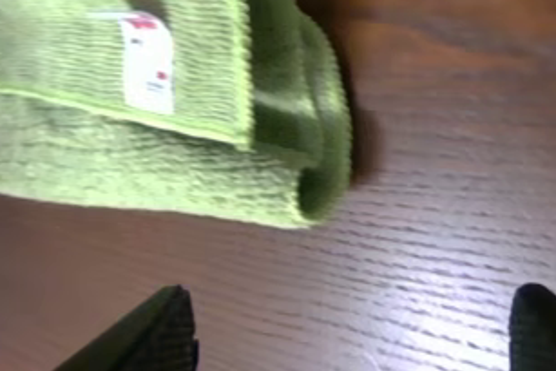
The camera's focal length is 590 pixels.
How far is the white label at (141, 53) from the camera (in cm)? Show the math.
Actual size ~ 3.4 cm
Opposite edges: (126, 13), (165, 112)
Apparent size = sqrt((165 - 126)**2 + (112 - 13)**2) = 106 px
Distance from the camera = focal length * actual size / apparent size = 590 * 3.4 / 106 = 18.9 cm
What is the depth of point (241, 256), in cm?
21.8
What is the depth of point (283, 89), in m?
0.18
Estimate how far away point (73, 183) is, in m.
0.22
